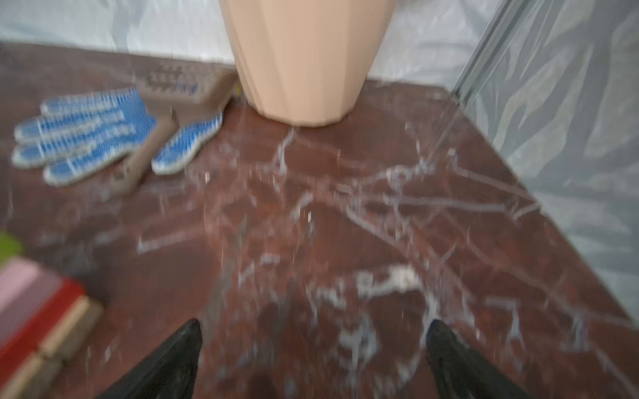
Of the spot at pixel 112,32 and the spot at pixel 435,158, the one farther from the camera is the spot at pixel 112,32.
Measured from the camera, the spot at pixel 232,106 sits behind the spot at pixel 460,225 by 7.4 cm.
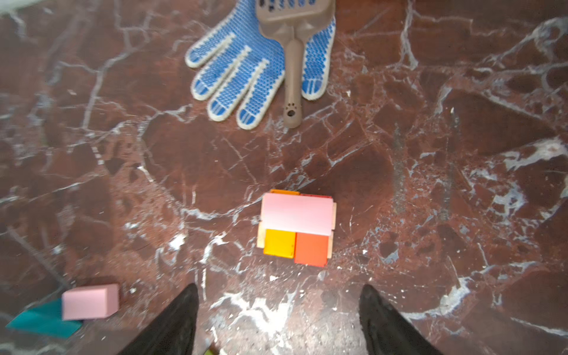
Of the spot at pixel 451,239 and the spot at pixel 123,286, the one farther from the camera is the spot at pixel 123,286.
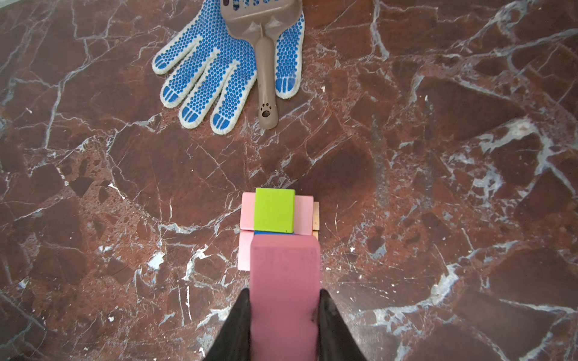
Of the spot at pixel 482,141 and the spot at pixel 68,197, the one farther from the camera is the spot at pixel 68,197.
